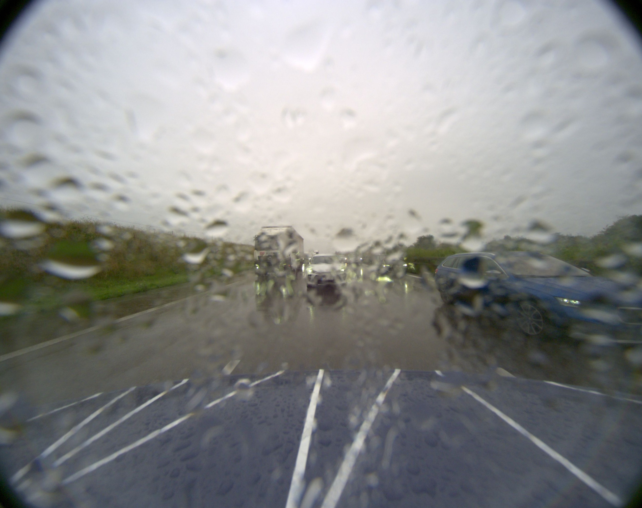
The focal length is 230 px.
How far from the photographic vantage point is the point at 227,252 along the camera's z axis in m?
34.3

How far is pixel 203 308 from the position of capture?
742cm

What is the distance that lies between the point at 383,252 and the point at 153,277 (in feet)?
90.7

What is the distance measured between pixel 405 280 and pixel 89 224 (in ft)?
73.1

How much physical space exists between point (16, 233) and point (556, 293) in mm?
20024

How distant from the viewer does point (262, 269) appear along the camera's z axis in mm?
16179

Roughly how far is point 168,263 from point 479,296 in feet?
73.4

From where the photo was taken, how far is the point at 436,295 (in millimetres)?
6961

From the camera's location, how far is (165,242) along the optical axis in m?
22.9

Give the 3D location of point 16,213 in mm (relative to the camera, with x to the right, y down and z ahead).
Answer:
(-17318, -2401, 12768)

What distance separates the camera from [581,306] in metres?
3.47

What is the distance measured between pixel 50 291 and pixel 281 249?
11249mm

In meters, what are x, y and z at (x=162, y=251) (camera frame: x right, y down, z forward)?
(-14.17, -0.46, 19.93)

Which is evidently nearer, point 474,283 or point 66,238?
point 474,283

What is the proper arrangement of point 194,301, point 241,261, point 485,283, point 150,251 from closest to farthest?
point 485,283 → point 194,301 → point 150,251 → point 241,261

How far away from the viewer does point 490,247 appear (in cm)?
4294

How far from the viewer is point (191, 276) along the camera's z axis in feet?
62.9

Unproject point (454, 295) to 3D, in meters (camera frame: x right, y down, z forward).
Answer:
(3.59, 1.05, 6.13)

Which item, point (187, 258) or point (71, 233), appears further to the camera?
point (187, 258)

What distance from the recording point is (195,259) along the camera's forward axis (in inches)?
926

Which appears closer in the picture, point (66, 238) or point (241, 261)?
point (66, 238)

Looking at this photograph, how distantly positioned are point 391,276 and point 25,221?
22517 millimetres

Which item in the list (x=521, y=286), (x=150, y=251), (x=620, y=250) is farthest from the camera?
(x=150, y=251)
